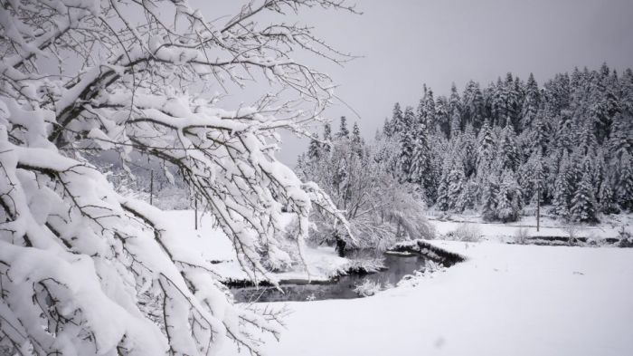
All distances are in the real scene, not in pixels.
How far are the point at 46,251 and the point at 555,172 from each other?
6984 cm

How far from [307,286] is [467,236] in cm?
1760

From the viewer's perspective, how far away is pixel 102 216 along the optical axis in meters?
1.54

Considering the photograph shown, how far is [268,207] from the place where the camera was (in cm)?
251

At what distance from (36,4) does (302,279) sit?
55.7ft

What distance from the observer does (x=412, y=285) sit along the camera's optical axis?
12.4 meters

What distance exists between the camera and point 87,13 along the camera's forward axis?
1983mm

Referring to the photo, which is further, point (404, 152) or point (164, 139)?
point (404, 152)

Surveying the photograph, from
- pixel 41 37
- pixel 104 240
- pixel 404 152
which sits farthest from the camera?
pixel 404 152

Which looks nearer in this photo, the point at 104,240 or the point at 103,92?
the point at 104,240

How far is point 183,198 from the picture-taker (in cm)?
4391

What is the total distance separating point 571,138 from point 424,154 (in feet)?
100

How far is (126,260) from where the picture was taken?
5.51 ft

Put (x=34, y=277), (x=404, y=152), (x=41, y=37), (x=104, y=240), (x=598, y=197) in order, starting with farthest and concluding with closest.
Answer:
(x=404, y=152) > (x=598, y=197) > (x=41, y=37) > (x=104, y=240) > (x=34, y=277)

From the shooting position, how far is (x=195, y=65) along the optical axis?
2.11 meters

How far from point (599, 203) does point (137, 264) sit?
204 ft

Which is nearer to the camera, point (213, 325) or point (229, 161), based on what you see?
point (213, 325)

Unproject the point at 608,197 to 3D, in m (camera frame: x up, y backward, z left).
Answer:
(-2.74, -48.56, -42.13)

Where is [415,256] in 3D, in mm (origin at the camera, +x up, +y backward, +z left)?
(-5803, -24797, -7304)

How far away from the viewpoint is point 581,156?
5559cm

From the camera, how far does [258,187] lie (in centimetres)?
239

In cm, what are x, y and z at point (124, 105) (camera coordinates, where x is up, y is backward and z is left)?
(46, -216, 123)

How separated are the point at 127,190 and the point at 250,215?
304 cm
